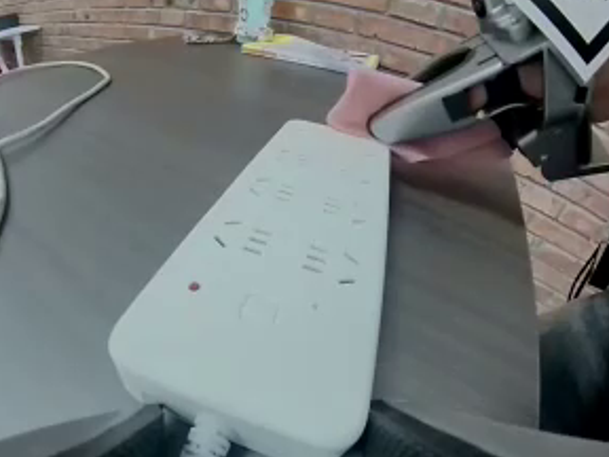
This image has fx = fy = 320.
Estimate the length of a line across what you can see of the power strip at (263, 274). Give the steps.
Real size ~ 7.4 cm
Endpoints: (184, 240), (380, 325)
Apparent size = sqrt((380 - 184)**2 + (325 - 240)**2) = 214 px
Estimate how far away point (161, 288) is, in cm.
10.1
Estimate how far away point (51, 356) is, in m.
0.12
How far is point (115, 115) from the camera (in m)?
0.30
